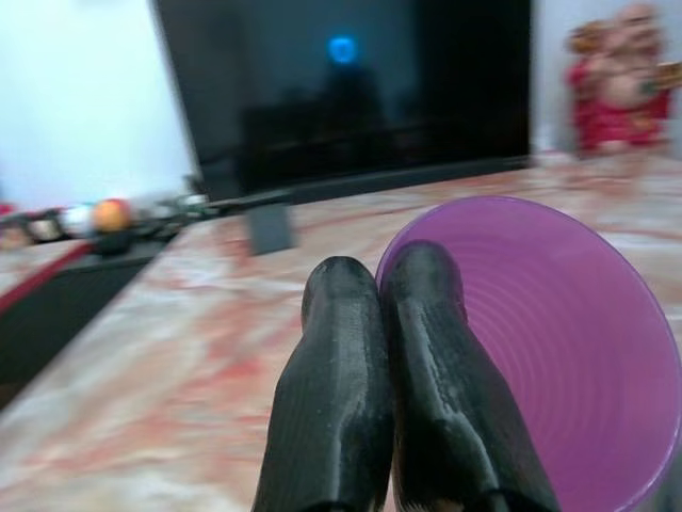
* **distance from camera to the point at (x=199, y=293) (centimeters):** 54
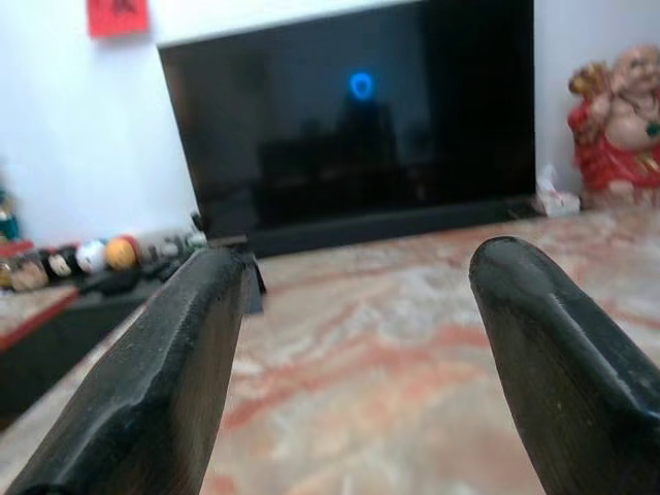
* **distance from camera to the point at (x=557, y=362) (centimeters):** 7
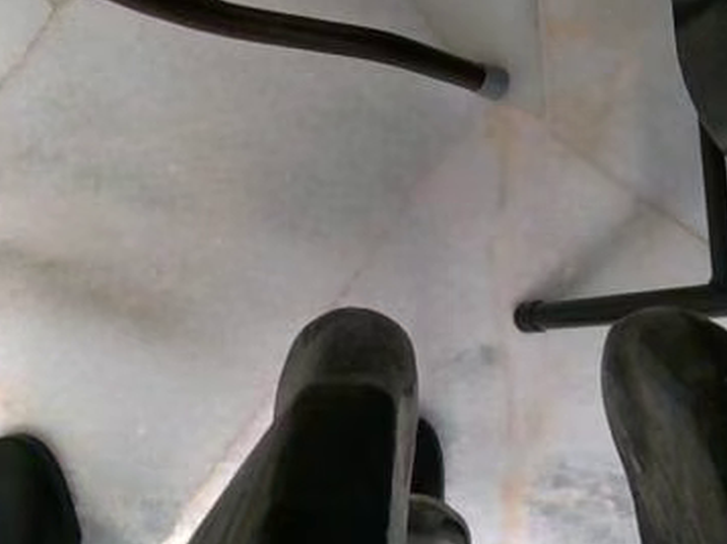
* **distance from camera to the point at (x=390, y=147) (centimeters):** 65
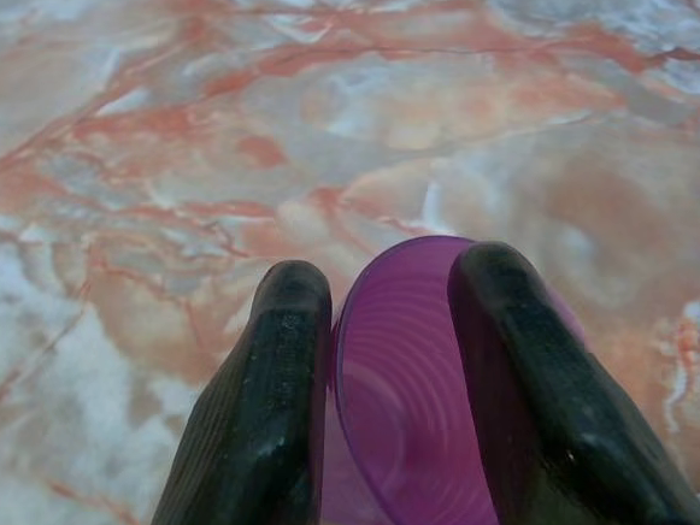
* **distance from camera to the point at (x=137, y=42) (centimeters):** 30
